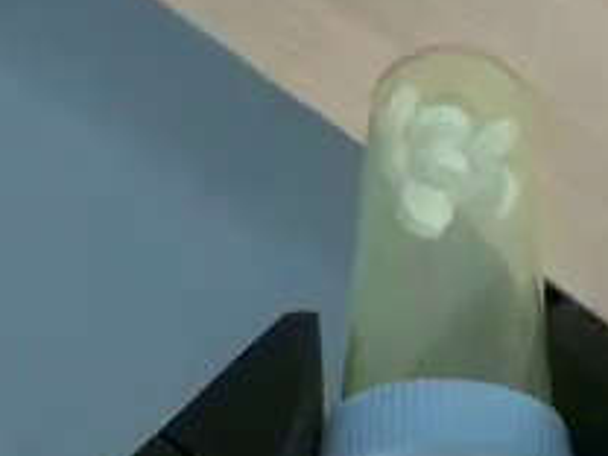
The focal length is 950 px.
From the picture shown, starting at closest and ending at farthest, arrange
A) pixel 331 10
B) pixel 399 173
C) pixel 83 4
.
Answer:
pixel 399 173
pixel 331 10
pixel 83 4

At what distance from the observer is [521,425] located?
0.086 metres

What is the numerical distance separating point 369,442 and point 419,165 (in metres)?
0.044

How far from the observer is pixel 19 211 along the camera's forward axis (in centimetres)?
24.6

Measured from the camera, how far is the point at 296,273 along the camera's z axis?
0.869 feet

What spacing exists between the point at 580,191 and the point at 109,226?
0.121 meters

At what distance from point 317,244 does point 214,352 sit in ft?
0.165

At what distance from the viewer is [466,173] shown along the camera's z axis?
0.116 m

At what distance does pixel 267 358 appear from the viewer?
9.3 cm

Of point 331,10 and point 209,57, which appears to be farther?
point 209,57

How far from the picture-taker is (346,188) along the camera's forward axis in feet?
0.809

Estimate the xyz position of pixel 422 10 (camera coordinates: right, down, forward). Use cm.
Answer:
(2.1, -3.9, 16.6)

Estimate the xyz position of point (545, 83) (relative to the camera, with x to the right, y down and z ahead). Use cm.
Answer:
(4.6, -2.8, 17.7)

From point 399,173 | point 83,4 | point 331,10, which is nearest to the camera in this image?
point 399,173

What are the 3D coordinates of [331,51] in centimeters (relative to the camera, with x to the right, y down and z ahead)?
(0.5, -3.2, 17.1)

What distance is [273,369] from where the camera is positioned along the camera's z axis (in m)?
0.089

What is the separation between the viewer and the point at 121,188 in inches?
9.55

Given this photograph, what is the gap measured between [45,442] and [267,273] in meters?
0.098

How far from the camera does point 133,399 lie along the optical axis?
0.293 m

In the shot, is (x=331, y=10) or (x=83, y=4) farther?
(x=83, y=4)

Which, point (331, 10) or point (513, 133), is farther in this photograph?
point (331, 10)

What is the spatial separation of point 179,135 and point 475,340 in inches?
5.80

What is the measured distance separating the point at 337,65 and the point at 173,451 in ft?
0.365
